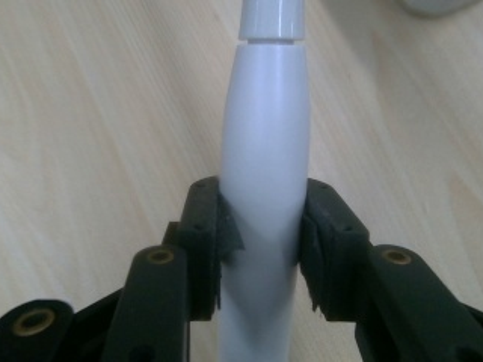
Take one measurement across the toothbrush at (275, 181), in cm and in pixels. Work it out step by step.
Physical size ≈ 2.2 cm
Edge pixels: (220, 178), (305, 183)
Size in the image = √((305 - 220)² + (183 - 178)²) = 85 px
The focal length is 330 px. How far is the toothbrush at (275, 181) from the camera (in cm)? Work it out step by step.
Distance = focal length · physical size / size in the image = 330 · 2.2 / 85 = 8.5 cm
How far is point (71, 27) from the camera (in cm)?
18.4
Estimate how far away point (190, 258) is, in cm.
7.3
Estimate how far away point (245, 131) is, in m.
0.08
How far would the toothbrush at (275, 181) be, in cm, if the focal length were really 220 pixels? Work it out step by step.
Distance = focal length · physical size / size in the image = 220 · 2.2 / 85 = 5.7 cm
